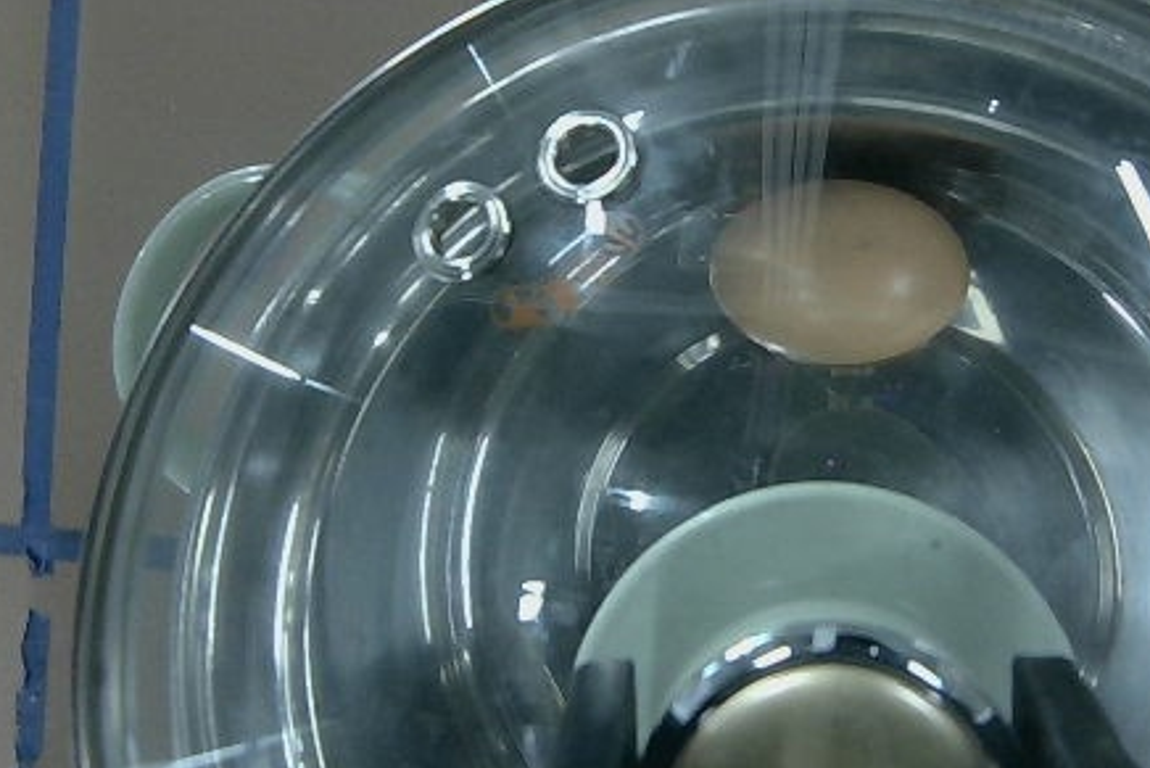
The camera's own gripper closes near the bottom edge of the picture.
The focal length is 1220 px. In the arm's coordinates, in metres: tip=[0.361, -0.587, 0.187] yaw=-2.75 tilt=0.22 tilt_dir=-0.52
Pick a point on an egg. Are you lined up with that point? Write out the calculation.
Egg: at (837, 267)
Spot straight below the gripper: (823, 735)
Gap right in the image ≈ -0.003 m
Gap up in the image ≈ 0.072 m
Image right, in the arm's axes = (cos(yaw), sin(yaw)) = (cos(-2.75), sin(-2.75)) = (-0.924, -0.382)
Image up, in the arm's axes = (-sin(yaw), cos(yaw)) = (0.382, -0.924)
Move = gap right * image right + gap up * image up = -0.003 * (-0.924, -0.382) + 0.072 * (0.382, -0.924) = (0.030, -0.065) m
New position = tip + move = (0.361, -0.587) + (0.030, -0.065) = (0.391, -0.652) m
Distance to move = sqrt(0.030^2 + (-0.065)^2) = 0.072 m
Lined up (within 0.02 m)? 0.072 >= 0.02, so no
